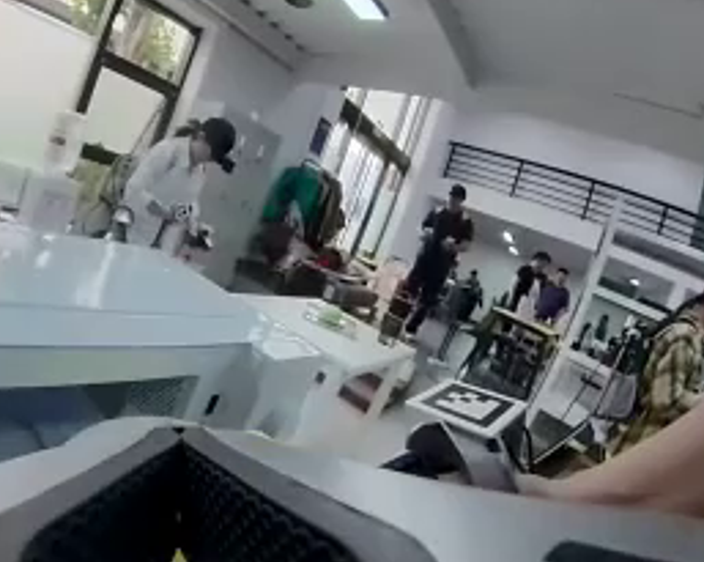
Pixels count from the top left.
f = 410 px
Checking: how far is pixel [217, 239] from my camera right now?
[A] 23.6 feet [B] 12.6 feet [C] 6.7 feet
[B]
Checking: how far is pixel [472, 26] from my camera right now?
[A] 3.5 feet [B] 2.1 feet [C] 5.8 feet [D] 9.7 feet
[D]
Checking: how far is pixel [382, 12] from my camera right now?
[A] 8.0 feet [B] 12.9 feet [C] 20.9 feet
[A]
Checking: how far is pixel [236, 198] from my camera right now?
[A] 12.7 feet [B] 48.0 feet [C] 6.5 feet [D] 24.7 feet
[A]
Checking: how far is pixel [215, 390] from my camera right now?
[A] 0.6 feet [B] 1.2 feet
[B]
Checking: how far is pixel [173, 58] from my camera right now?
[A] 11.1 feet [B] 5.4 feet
[A]
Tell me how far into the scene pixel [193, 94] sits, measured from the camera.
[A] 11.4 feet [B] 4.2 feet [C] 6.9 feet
[A]
